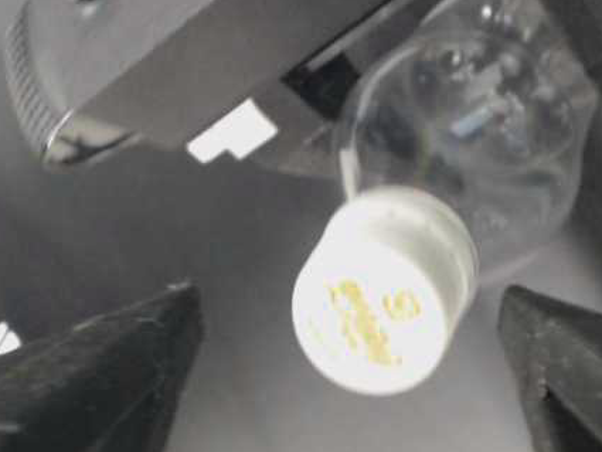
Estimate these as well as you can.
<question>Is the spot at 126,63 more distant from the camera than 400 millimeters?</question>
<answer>no</answer>
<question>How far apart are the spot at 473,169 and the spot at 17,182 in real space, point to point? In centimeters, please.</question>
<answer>29.2</answer>
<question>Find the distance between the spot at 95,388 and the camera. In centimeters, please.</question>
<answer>11.0</answer>
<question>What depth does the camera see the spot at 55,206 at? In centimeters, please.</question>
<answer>45.2</answer>
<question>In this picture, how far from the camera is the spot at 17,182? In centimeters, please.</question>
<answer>45.5</answer>
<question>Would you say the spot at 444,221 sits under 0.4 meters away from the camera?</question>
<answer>yes</answer>
